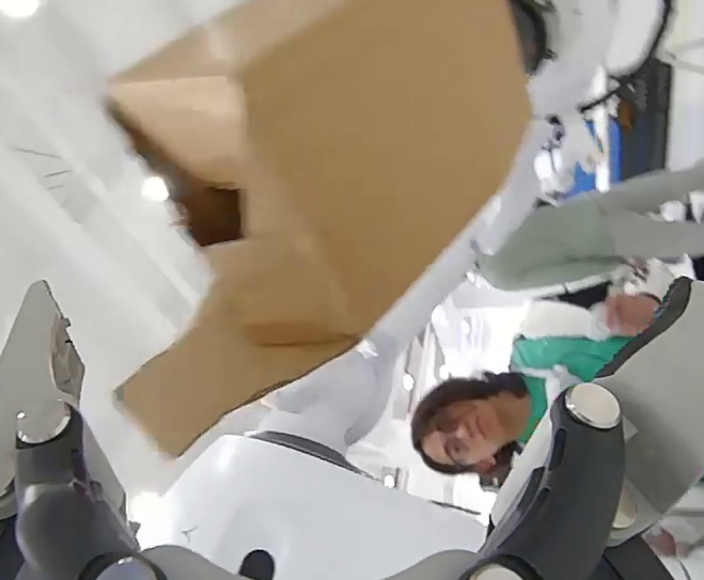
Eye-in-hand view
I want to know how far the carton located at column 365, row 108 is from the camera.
13 centimeters
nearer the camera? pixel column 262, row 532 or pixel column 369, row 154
pixel column 369, row 154
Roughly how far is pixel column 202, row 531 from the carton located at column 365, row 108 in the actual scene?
34 centimeters
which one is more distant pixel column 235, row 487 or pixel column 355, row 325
pixel column 235, row 487
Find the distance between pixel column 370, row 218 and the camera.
14 centimeters
